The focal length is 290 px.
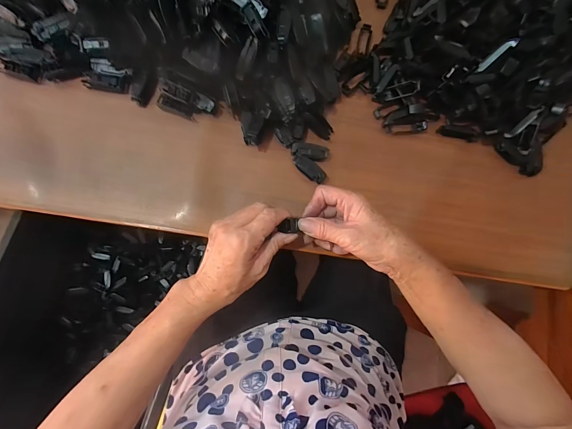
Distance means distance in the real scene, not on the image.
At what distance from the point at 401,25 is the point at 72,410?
594 millimetres

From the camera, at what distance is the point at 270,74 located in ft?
1.172

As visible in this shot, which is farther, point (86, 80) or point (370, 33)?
point (370, 33)

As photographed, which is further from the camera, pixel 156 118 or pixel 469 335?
pixel 156 118

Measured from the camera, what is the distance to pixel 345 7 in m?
0.388

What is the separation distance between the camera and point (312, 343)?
1.288ft

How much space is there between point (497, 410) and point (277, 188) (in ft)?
1.090

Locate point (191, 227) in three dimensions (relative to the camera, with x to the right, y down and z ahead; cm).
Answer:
(-11.9, 1.6, 36.2)

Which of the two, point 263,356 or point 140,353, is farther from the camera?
point 263,356

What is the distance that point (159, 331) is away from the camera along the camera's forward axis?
0.283 m

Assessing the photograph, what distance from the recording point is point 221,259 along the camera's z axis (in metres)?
0.287

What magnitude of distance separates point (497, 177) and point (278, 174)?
328 mm

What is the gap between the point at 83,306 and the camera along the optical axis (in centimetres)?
82.2

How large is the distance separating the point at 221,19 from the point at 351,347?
467 mm

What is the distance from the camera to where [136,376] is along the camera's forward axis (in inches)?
10.77

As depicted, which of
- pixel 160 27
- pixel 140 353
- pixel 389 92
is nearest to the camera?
pixel 140 353

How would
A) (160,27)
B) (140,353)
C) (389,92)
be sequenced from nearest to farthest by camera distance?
1. (140,353)
2. (160,27)
3. (389,92)

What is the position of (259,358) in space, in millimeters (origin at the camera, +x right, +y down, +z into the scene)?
(-32, 172, 346)

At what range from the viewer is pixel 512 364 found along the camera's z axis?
0.279m

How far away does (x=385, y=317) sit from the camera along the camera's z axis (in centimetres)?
72.9

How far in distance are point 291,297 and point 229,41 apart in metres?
0.430

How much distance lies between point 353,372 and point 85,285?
790 millimetres

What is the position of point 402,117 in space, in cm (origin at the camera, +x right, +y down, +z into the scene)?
(15.8, -13.2, 39.3)
